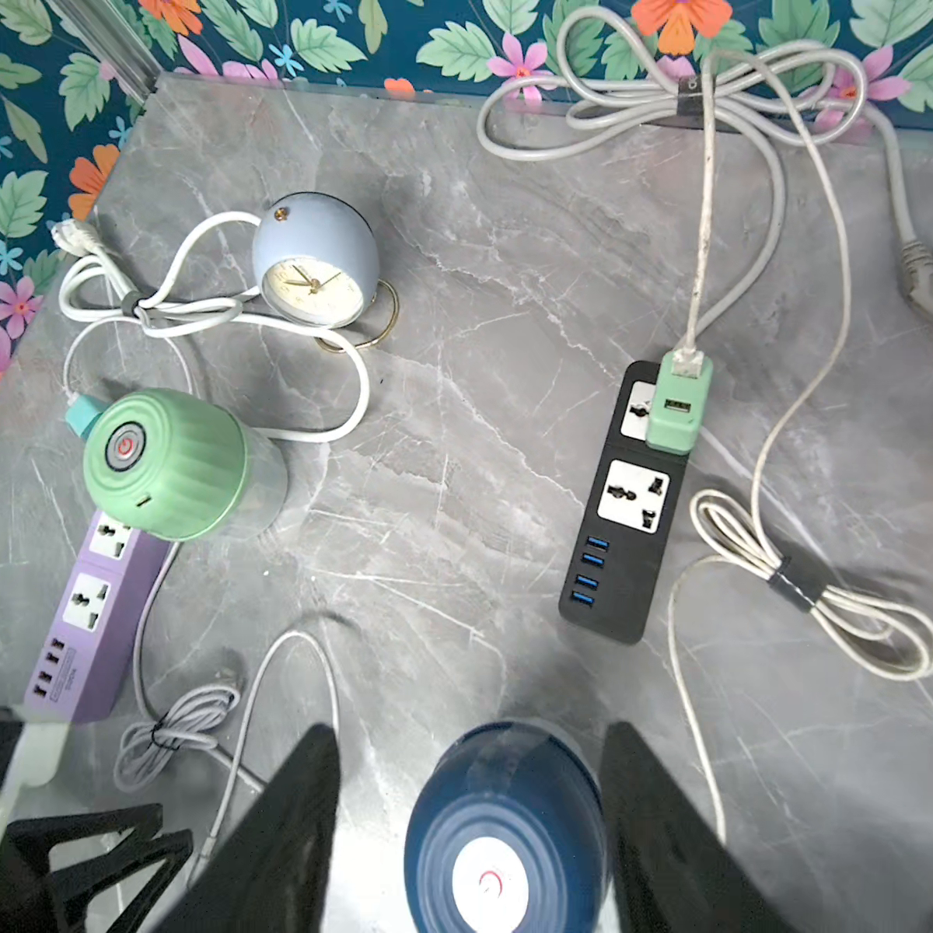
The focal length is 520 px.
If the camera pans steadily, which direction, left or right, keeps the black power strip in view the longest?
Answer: right
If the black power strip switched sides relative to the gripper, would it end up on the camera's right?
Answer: no
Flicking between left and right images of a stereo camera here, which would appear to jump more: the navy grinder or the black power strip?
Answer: the navy grinder
